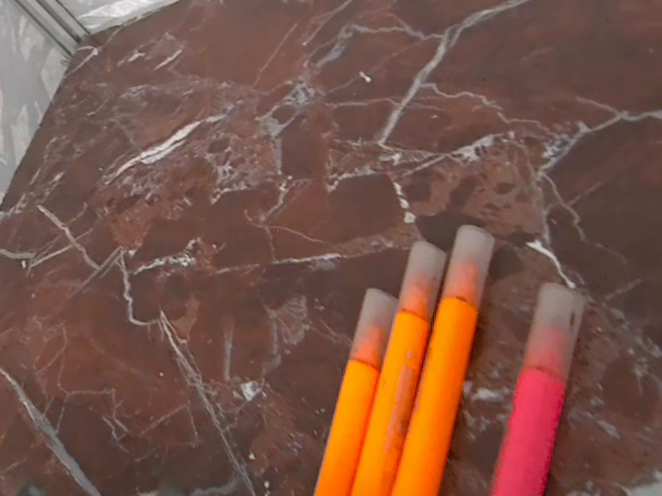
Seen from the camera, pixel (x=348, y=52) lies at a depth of 18.6 inches.
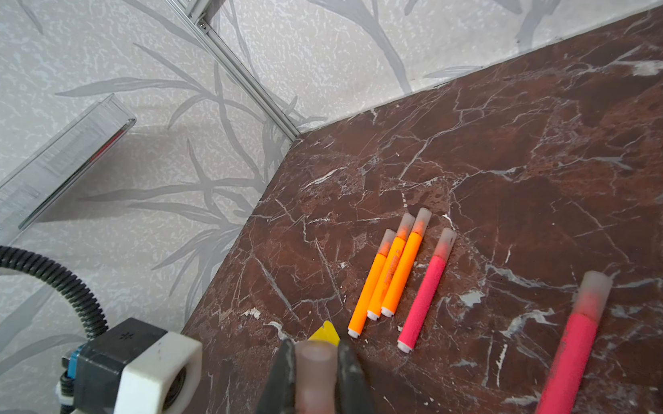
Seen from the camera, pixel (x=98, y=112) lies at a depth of 17.1 inches.
